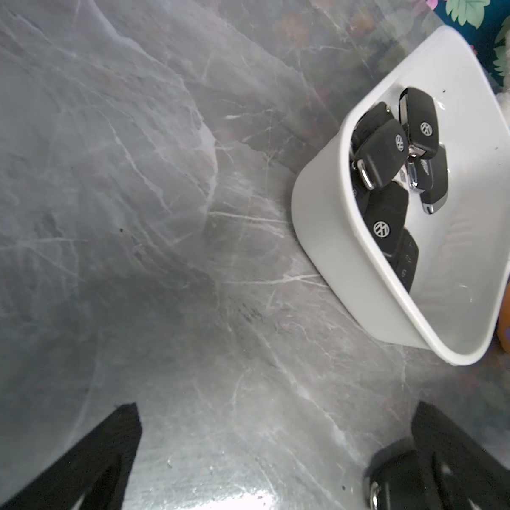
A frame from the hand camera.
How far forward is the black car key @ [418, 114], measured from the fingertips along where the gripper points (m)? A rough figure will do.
Estimated 0.22 m.
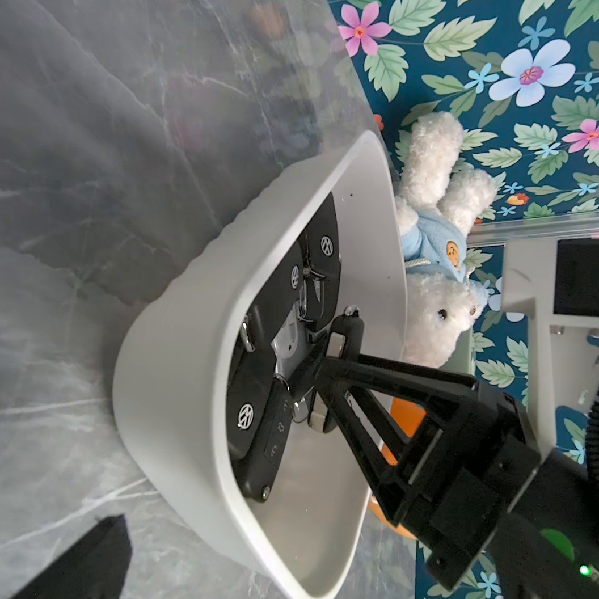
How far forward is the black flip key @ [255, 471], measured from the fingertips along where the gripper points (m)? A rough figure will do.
Estimated 0.08 m.
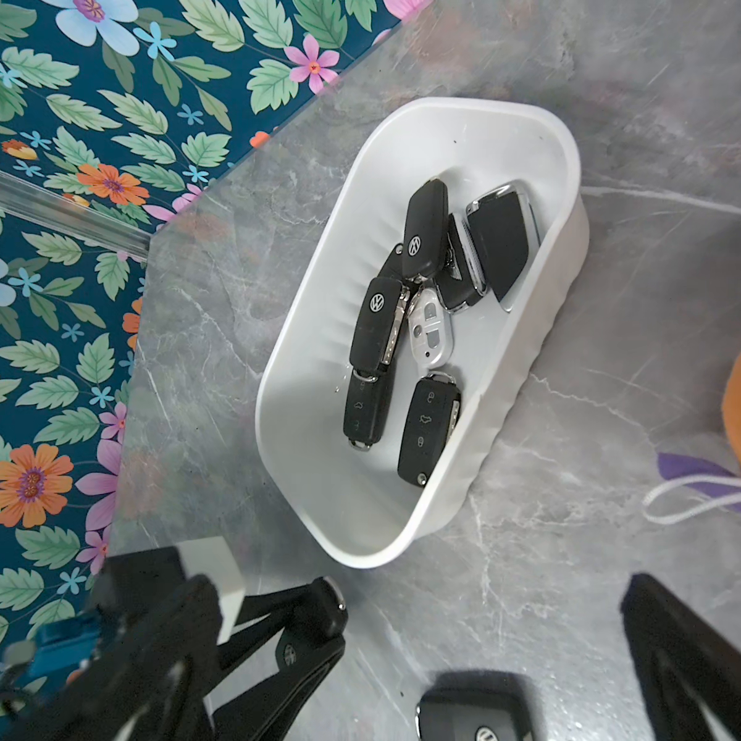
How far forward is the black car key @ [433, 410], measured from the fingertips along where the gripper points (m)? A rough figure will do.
Estimated 0.16 m.
